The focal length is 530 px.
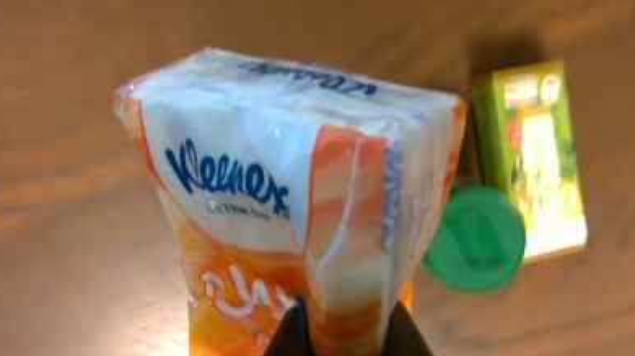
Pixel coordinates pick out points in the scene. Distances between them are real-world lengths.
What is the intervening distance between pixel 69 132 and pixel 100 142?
0.84 inches

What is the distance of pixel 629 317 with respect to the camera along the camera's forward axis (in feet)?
1.410

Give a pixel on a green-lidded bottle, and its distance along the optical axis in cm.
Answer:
[476, 238], 32.9 cm

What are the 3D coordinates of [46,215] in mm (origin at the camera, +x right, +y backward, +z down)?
(-188, -374, 26)

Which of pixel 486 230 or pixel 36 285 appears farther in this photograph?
pixel 36 285

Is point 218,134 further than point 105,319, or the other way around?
point 105,319

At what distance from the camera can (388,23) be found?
0.383 meters

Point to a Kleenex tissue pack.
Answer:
(285, 213)

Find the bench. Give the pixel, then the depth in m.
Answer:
(18, 13), 0.356 m

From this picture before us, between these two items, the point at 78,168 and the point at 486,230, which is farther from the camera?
the point at 78,168

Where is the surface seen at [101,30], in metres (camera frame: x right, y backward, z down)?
(-0.148, -0.363, -0.102)

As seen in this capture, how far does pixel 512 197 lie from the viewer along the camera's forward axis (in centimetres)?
35.8

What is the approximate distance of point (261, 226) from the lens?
0.083 meters

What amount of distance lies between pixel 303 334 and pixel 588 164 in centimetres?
39.7

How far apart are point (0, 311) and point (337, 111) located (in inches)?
15.51

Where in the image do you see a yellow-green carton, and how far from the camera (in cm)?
(533, 158), 35.5 cm

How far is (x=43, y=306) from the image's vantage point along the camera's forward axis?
0.381 meters

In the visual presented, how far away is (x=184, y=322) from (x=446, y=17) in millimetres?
297

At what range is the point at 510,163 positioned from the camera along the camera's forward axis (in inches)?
13.99

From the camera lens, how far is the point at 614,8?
0.399 meters

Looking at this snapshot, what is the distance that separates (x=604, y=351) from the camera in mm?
431
